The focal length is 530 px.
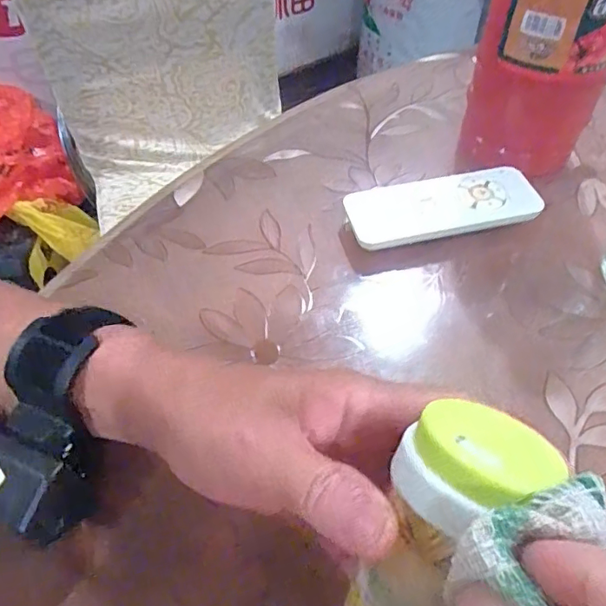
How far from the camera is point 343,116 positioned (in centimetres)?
45.3

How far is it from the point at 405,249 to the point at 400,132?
5.53 inches

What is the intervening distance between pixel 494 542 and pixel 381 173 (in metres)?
0.329

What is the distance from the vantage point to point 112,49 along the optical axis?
2.758 ft

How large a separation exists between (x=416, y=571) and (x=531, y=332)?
0.663 ft

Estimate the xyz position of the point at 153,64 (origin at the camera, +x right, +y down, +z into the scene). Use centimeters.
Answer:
(-25.1, -39.9, 88.7)

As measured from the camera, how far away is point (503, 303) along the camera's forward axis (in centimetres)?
32.8

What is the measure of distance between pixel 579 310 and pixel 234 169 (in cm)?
26.5

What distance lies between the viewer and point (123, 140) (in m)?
0.936

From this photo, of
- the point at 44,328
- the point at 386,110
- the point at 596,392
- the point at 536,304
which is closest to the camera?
the point at 44,328

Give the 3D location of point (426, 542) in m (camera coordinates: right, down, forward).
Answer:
(0.035, 0.068, 0.151)

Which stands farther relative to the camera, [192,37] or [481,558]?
[192,37]

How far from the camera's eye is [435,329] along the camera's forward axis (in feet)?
1.025

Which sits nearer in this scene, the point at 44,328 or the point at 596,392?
the point at 44,328

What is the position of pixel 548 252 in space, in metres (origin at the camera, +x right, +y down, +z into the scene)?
(0.165, -0.034, 0.357)

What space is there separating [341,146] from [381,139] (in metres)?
0.038

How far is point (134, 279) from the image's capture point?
1.146 ft

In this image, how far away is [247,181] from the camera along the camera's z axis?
408 millimetres

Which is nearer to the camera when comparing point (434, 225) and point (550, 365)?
point (550, 365)

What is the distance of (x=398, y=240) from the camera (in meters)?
0.347

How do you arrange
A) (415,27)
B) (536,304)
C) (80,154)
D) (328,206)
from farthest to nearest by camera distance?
(415,27) → (80,154) → (328,206) → (536,304)

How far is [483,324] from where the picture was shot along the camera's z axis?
315mm

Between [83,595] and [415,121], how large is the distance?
0.408 m
